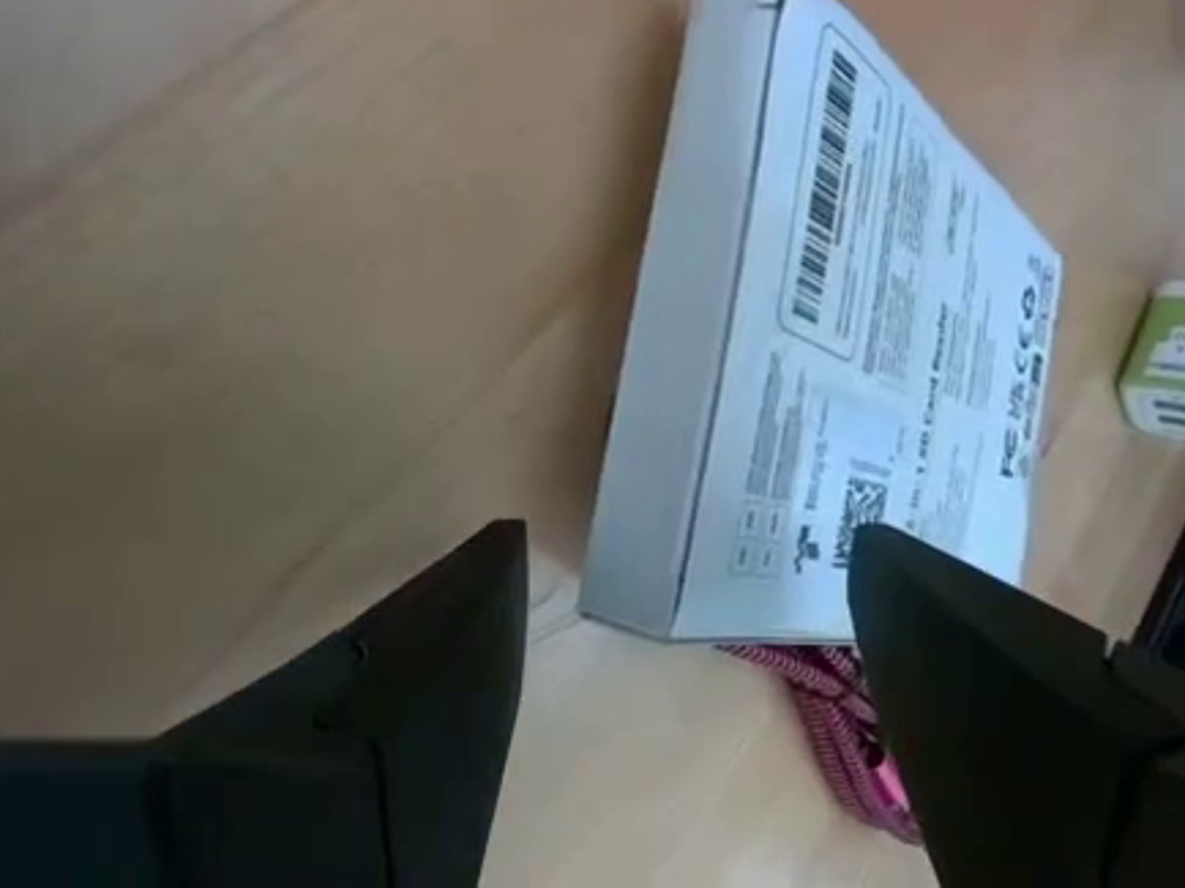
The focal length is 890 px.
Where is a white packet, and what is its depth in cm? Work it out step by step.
Position in the image: (847, 345)
Edges: (791, 640), (895, 67)
Size in the image = sqrt((895 - 791)^2 + (640 - 67)^2) = 582 px
Actual size: about 7.9 cm
Depth = focal length * actual size / size in the image = 890 * 7.9 / 582 = 12.1 cm
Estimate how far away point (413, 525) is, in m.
0.104
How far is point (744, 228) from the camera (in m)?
0.100
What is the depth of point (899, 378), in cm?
12.8
